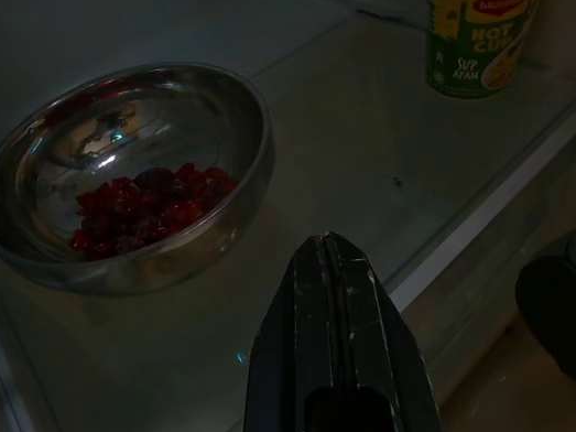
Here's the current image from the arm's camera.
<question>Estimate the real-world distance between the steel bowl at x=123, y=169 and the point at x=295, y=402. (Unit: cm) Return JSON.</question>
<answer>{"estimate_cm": 27.6}</answer>
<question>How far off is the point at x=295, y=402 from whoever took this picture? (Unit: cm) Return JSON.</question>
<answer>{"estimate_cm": 6.6}</answer>
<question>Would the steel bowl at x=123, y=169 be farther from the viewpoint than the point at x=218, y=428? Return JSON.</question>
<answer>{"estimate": true}</answer>
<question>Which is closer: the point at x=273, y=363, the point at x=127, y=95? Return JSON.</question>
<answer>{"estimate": "point at x=273, y=363"}</answer>
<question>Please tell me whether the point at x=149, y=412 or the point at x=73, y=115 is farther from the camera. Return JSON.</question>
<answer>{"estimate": "point at x=73, y=115"}</answer>
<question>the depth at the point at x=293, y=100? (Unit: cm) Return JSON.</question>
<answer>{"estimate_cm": 39.8}</answer>
